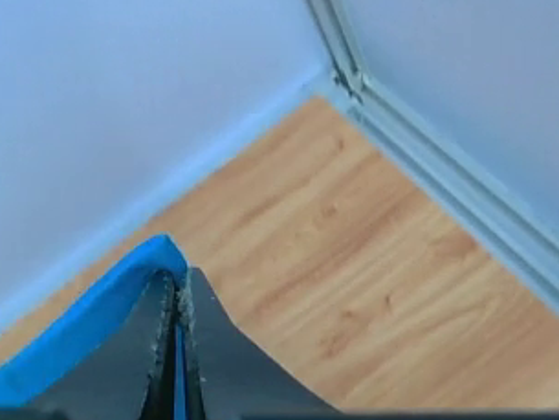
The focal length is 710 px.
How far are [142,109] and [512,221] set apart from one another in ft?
1.35

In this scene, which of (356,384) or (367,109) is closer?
(356,384)

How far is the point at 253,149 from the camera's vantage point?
86.8cm

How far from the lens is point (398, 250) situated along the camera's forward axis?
73.2cm

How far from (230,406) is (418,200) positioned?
68.7 cm

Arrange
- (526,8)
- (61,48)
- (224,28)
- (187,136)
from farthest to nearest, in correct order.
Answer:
(187,136) → (224,28) → (61,48) → (526,8)

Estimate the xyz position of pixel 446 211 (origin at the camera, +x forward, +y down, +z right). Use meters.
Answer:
(0.736, 0.001, 0.164)

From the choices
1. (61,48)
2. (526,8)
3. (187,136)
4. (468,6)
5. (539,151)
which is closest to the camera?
(526,8)

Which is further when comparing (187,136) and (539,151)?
(187,136)

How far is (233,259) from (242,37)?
0.26 metres

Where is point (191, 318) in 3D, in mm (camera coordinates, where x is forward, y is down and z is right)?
(119, 18, -15)

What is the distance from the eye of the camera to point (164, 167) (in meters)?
0.87

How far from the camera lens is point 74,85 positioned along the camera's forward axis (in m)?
0.73

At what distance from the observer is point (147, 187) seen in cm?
87.4

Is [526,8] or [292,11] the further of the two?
[292,11]

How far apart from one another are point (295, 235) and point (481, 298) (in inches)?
7.96

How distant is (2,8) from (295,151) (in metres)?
0.36

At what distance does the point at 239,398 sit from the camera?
0.281ft

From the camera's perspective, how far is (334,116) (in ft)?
2.80

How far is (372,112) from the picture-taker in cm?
87.5

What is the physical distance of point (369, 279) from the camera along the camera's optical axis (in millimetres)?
727

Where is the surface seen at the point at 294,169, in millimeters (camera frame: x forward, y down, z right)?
(832, -47, 15)

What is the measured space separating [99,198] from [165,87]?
0.16 meters
